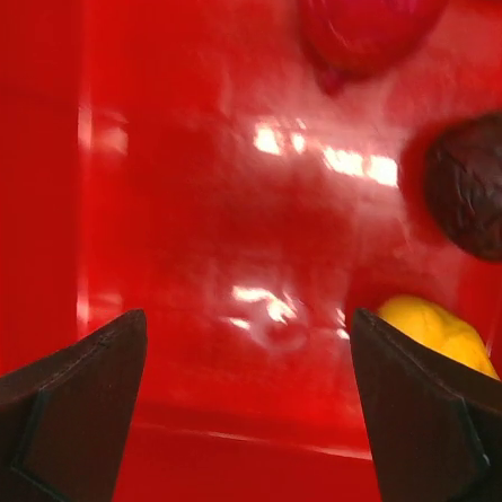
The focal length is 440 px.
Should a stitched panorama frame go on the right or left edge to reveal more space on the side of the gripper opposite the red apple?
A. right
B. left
B.
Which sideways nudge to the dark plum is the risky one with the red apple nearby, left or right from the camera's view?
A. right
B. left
B.
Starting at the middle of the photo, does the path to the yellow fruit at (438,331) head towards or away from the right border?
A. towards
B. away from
A.
